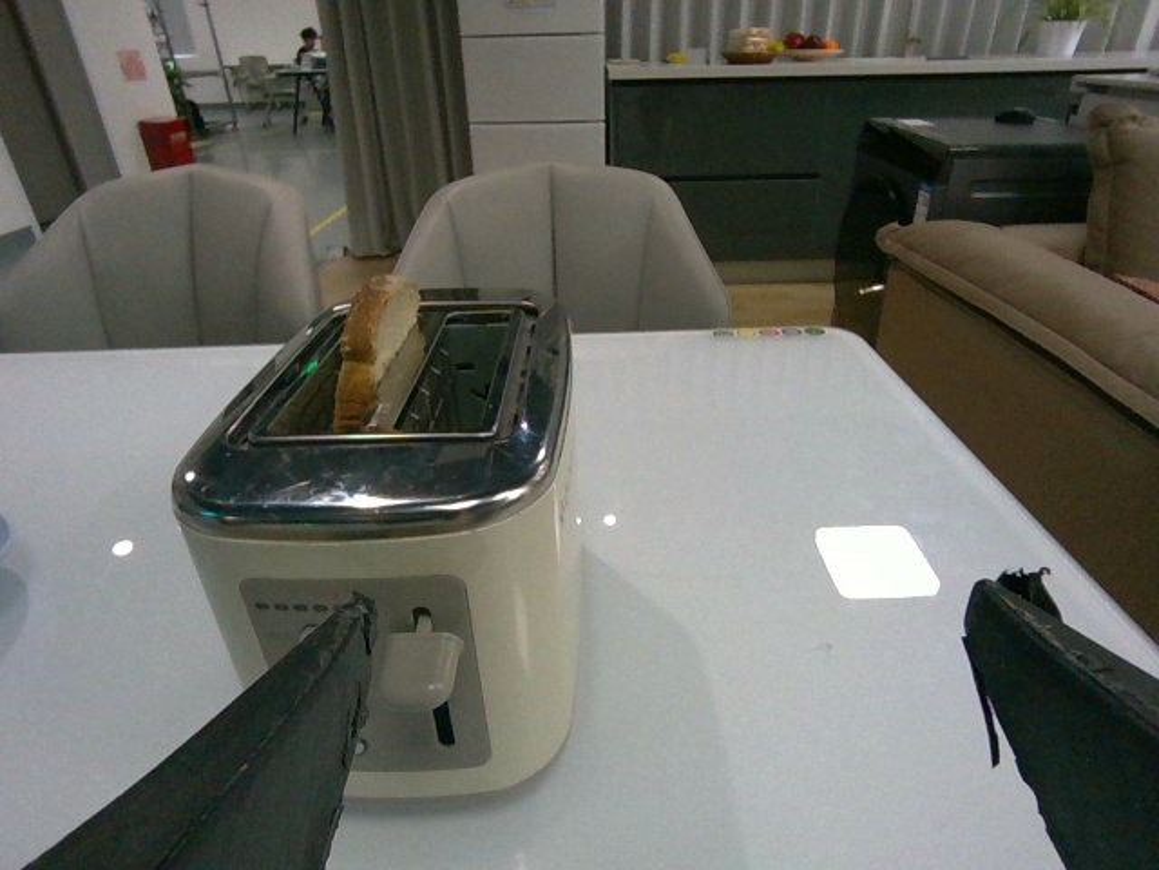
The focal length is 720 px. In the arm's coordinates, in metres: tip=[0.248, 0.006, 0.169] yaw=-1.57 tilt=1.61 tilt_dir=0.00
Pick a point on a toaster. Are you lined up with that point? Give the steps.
Toaster: at (440, 517)
Going straight down, the gripper lands: below the image
Error right in the image: about -0.058 m
Error up in the image: about 0.130 m
Image right, in the arm's axes = (cos(yaw), sin(yaw)) = (cos(-1.57), sin(-1.57)) = (0.001, -1.000)
Image up, in the arm's axes = (-sin(yaw), cos(yaw)) = (1.000, 0.001)
Move = error right * image right + error up * image up = -0.058 * (0.001, -1.000) + 0.130 * (1.000, 0.001) = (0.130, 0.058) m
Goal = tip + move = (0.248, 0.006) + (0.130, 0.058) = (0.378, 0.064) m
Length of the move = sqrt(0.130^2 + 0.058^2) = 0.142 m
Lined up (within 0.02 m)? 0.142 >= 0.02, so no
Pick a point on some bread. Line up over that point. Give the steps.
Bread: at (381, 345)
Going straight down, the gripper lands: below the image
Error right in the image: about -0.102 m
Error up in the image: about 0.238 m
Image right, in the arm's axes = (cos(yaw), sin(yaw)) = (cos(-1.57), sin(-1.57)) = (0.001, -1.000)
Image up, in the arm's axes = (-sin(yaw), cos(yaw)) = (1.000, 0.001)
Move = error right * image right + error up * image up = -0.102 * (0.001, -1.000) + 0.238 * (1.000, 0.001) = (0.238, 0.102) m
Goal = tip + move = (0.248, 0.006) + (0.238, 0.102) = (0.486, 0.108) m
Length of the move = sqrt(0.238^2 + 0.102^2) = 0.259 m
Lined up already (within 0.02 m)? 0.259 >= 0.02, so no
